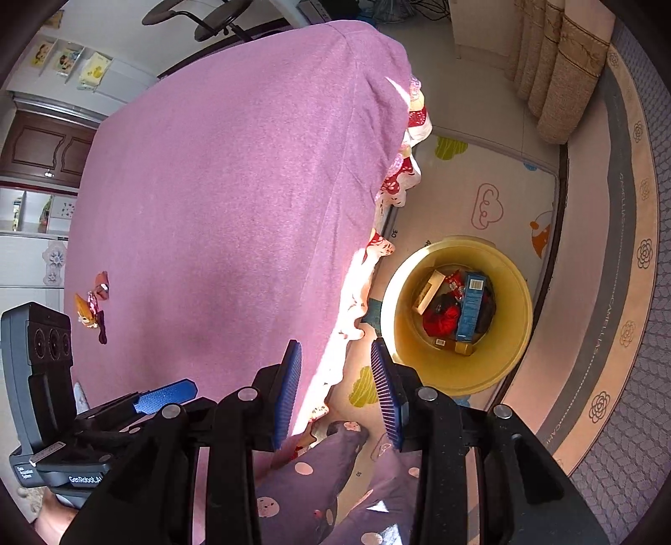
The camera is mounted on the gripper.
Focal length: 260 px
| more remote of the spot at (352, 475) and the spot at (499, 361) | spot at (352, 475) |
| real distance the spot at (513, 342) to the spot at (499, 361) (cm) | 4.6 |
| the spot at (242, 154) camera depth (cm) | 26.2 |
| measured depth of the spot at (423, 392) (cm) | 7.8 |
